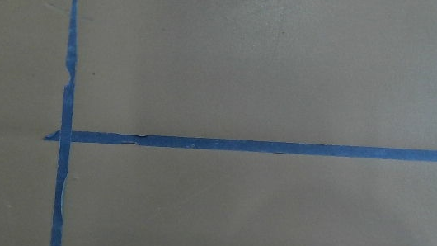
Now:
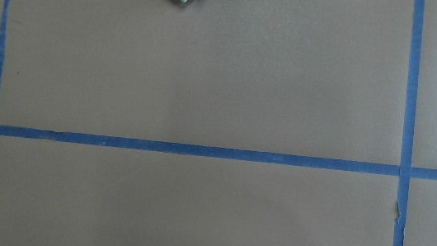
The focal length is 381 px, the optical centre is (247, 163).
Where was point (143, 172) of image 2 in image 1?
[236, 175]
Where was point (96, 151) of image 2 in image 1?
[185, 154]
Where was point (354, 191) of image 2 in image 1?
out of view
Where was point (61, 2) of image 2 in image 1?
out of view
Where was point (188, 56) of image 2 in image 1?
[277, 48]
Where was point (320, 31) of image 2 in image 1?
[416, 15]
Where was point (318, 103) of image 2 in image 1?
[419, 92]
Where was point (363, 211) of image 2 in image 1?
out of view
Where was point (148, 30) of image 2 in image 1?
[232, 21]
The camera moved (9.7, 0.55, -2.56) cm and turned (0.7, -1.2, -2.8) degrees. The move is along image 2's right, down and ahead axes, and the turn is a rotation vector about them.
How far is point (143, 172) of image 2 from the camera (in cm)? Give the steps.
Same point in image 1: (236, 175)
Lens distortion: small
Corrected for the turn = (236, 175) rotated by (-0.7, 1.2, 2.8) degrees = (243, 179)
Parallax in x = 243 − 143 = 100 px
Pixels from centre = 243 − 247 = -4 px
Depth = (focal length × move right − pixels from centre × move ahead) / parallax = (381 × 9.7 − (-4) × (-2.56)) / 100 = (3695.7 − 10.24) / 100 = 3685.46 / 100 = 36.9 cm
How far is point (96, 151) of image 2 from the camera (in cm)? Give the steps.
Same point in image 1: (185, 154)
Lens distortion: small
Corrected for the turn = (185, 154) rotated by (-0.7, 1.2, 2.8) degrees = (194, 156)
Parallax in x = 194 − 96 = 98 px
Pixels from centre = 194 − 247 = -53 px
Depth = (focal length × move right − pixels from centre × move ahead) / parallax = (381 × 9.7 − (-53) × (-2.56)) / 98 = (3695.7 − 135.68) / 98 = 3560.02 / 98 = 36.3 cm
